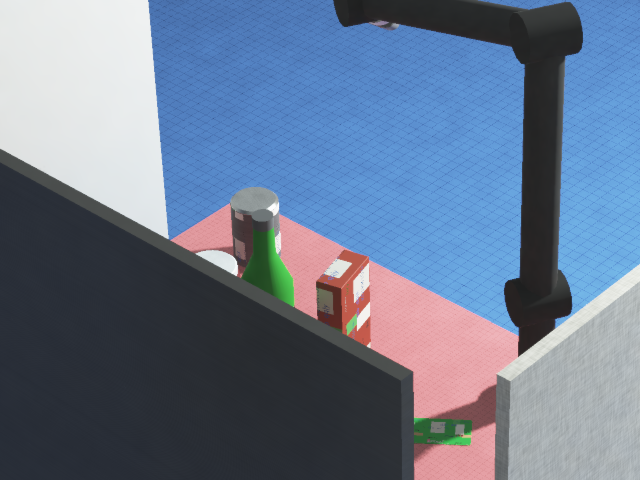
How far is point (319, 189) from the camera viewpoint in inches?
194.54

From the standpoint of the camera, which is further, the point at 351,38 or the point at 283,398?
the point at 351,38

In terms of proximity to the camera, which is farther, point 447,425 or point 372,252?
point 372,252

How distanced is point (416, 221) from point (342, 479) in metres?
2.385

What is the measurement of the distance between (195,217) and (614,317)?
2.335m

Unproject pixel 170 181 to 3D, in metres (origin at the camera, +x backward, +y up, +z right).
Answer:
(-4.985, 0.131, -0.336)

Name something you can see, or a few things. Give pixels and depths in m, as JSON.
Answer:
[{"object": "card", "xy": [442, 431], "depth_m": 3.105}]

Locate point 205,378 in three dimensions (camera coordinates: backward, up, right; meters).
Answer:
(-2.573, -0.160, -0.133)

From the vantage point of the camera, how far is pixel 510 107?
17.037ft

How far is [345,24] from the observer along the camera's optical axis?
310.4cm

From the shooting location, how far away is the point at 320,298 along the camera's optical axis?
3.127m

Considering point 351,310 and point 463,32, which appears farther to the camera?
point 351,310

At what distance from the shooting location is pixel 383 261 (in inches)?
185.62

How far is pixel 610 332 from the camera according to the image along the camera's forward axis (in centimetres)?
262.8

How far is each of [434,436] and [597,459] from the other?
0.407m

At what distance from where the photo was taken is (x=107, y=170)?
143.10 inches

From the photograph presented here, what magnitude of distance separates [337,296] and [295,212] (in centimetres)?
177.0

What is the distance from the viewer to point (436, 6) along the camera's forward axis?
2.956 metres
